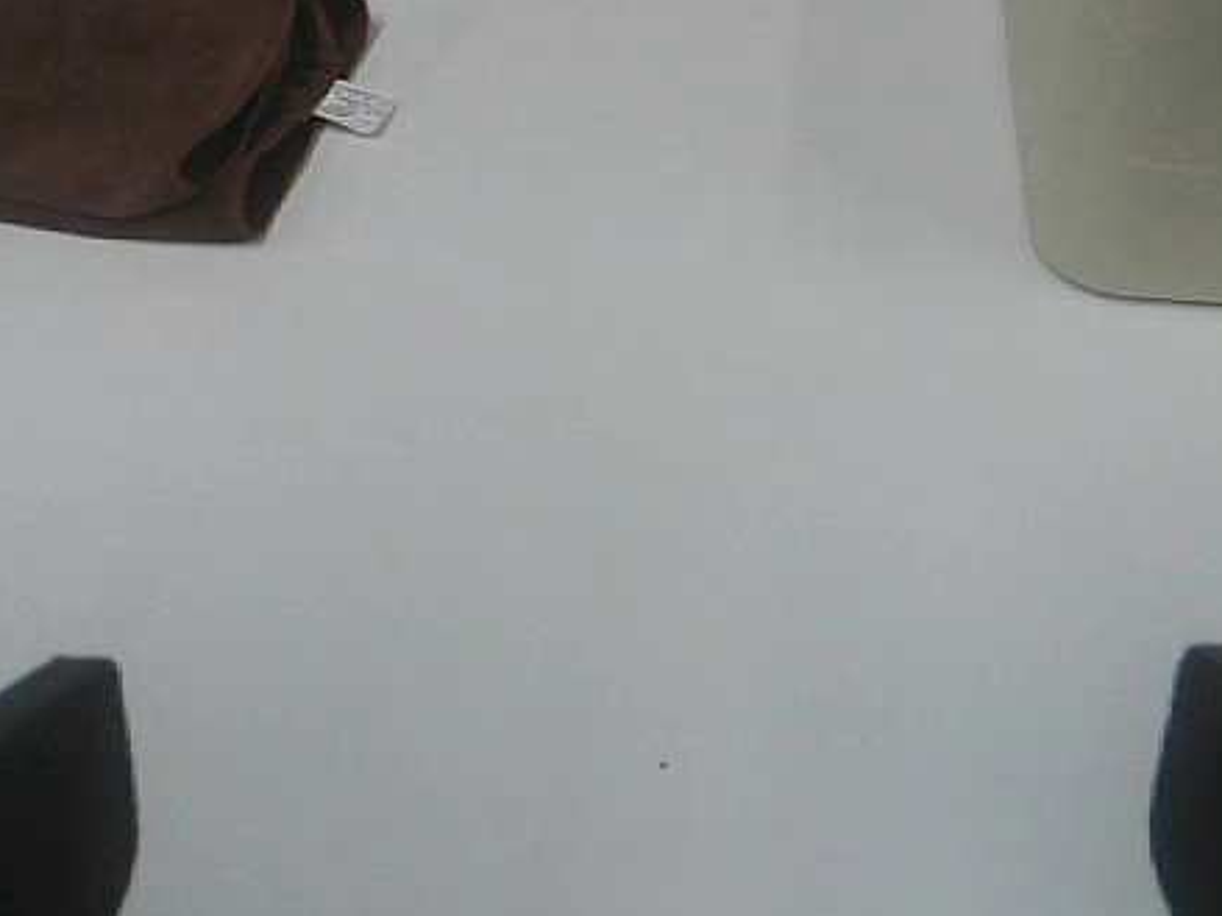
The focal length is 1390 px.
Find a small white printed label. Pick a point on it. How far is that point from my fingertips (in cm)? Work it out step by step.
Where the fingertips would meet: pixel (640, 753), depth ≈ 12.0 cm
Small white printed label: pixel (349, 107), depth ≈ 54.7 cm
Ahead = object depth - fingertip depth = 54.7 - 12.0 = 42.7 cm
Right of the fingertips ≈ -11.3 cm
Down from the fingertips ≈ -14.3 cm
Distance = √(ahead² + right² + down²) = √(42.7² + (-11.3)² + (-14.3)²) = 46.4 cm
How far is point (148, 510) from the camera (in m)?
0.43
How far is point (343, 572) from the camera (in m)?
0.42
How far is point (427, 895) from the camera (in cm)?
35.8
